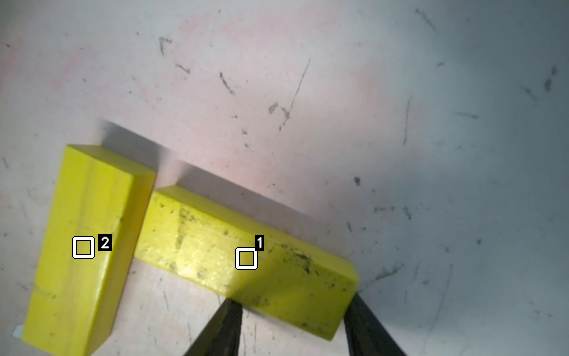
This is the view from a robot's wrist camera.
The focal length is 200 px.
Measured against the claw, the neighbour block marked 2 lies left.
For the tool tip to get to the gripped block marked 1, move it 16 mm to the left, 29 mm up and 5 mm back.
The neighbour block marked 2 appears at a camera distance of 85 mm.
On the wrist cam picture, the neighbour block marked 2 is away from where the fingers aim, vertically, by 28 mm up.
